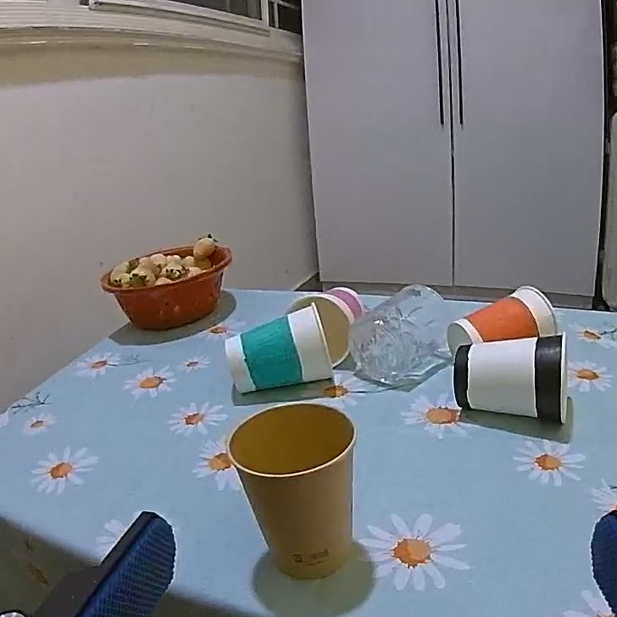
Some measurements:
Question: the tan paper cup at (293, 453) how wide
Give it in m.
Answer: Maybe 0.056 m.

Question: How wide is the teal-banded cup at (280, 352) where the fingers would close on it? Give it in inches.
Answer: About 2.4 in, judging by the image.

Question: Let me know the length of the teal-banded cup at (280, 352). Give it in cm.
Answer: Maybe 9.1 cm.

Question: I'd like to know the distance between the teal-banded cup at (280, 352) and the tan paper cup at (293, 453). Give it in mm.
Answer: They're about 173 mm apart.

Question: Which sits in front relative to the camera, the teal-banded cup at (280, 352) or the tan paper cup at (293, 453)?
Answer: The nearer one is the tan paper cup.

